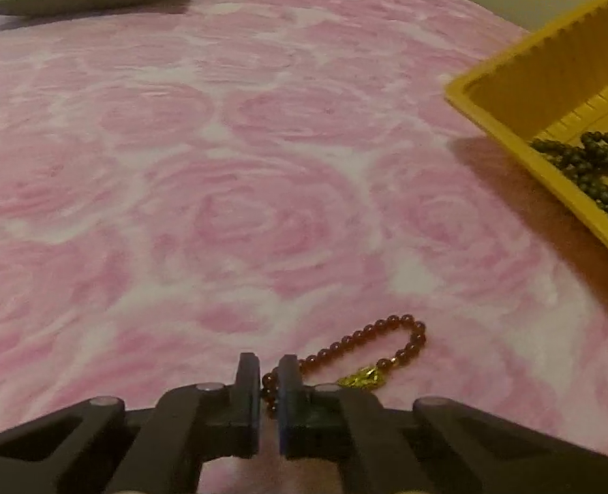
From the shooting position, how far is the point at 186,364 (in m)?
0.18

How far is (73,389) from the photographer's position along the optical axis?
0.554 feet

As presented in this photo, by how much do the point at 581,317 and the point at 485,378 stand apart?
69 millimetres

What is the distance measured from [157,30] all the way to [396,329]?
1.738ft

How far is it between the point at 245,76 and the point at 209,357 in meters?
0.31

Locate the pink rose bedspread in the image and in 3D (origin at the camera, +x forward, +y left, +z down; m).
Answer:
[89, 173], at (0.291, 0.138, -0.048)

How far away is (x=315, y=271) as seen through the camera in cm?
22.7

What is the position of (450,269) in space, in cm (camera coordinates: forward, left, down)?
(23.1, -7.2, 1.1)

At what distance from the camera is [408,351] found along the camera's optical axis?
0.19 meters

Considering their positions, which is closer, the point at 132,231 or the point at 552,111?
the point at 132,231

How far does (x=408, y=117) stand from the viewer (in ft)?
1.17

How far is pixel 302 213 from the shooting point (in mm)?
262

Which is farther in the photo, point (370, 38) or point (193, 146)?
point (370, 38)

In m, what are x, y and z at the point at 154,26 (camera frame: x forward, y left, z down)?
(0.577, 0.194, -0.293)

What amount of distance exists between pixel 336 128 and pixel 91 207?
6.96 inches

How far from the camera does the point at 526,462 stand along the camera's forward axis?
6.7 cm

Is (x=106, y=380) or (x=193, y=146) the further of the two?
(x=193, y=146)

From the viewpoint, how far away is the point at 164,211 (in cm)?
26.0

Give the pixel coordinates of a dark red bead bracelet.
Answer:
(375,340)
